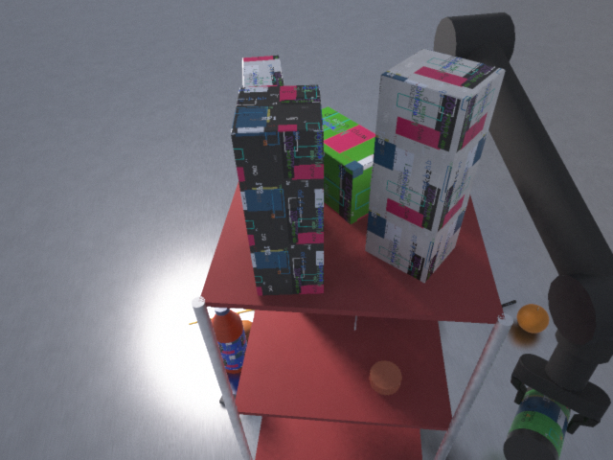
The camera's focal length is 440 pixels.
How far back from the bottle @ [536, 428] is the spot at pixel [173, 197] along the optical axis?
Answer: About 802 mm
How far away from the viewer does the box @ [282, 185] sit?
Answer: About 362 mm
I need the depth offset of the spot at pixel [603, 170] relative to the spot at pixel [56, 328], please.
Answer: About 391 mm
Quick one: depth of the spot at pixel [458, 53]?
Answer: About 699 mm
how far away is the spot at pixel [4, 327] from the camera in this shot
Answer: About 1059 mm
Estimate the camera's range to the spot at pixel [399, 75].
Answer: About 358 mm
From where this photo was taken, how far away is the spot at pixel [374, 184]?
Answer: About 434 mm
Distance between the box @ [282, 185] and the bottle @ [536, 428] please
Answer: About 509 mm
